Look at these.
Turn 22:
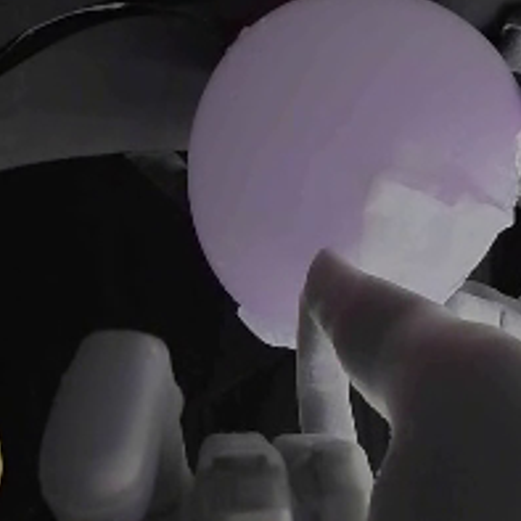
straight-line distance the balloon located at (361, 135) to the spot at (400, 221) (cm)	3
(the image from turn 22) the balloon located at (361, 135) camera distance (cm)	14
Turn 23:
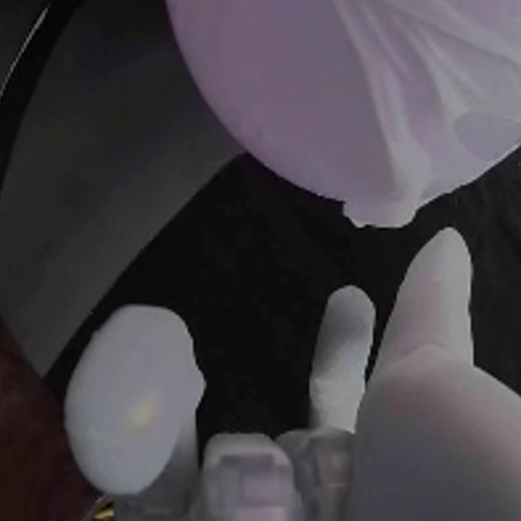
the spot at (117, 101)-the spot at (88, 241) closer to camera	spot at (117, 101)
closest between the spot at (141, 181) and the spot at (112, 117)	spot at (112, 117)
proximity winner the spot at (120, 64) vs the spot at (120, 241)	spot at (120, 64)
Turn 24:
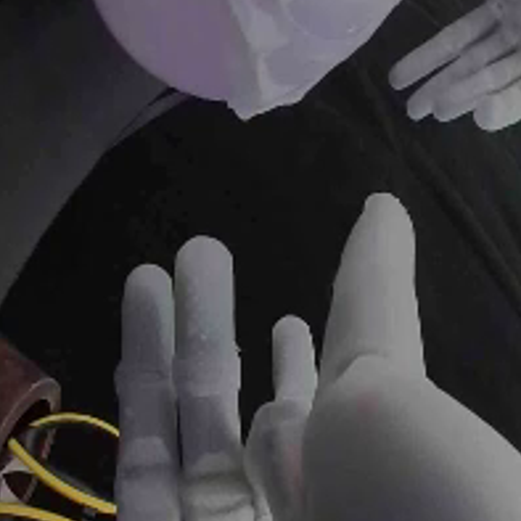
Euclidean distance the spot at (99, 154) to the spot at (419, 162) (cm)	95
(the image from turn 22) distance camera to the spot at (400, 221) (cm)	14
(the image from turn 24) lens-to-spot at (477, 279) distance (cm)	98
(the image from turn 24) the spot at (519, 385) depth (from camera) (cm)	91
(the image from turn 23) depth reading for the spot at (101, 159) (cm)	21
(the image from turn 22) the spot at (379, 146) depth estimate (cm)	14
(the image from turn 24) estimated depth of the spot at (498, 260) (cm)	104
